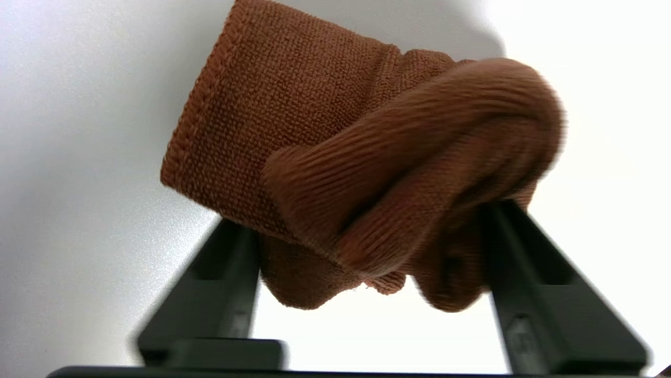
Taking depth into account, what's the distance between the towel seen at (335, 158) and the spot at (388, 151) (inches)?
0.5
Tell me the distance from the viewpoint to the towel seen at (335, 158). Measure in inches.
3.5
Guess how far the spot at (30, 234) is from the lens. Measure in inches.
5.2
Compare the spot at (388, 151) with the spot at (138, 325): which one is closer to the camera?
spot at (388, 151)
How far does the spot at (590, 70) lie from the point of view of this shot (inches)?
6.0
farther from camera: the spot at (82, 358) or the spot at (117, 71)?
spot at (82, 358)
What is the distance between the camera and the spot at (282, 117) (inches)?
3.8
